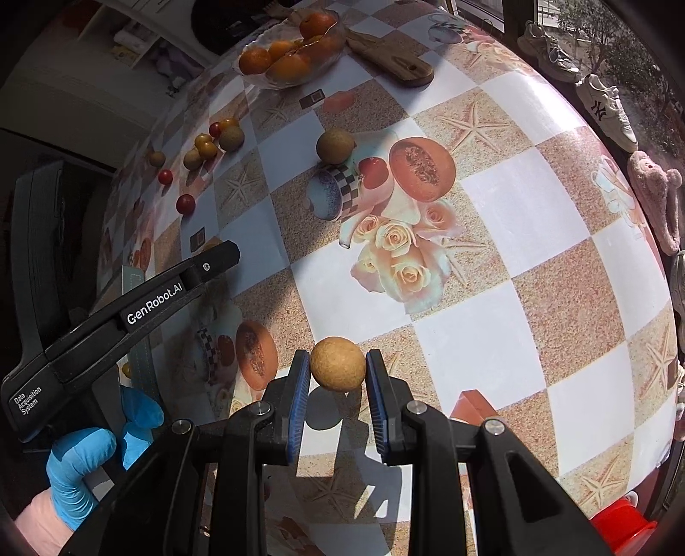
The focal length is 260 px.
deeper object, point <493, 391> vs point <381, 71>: point <381, 71>
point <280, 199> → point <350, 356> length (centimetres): 14
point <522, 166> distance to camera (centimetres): 12
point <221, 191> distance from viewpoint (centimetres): 23
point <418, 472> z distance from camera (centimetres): 5
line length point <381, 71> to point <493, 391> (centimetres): 26
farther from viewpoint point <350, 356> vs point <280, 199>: point <280, 199>
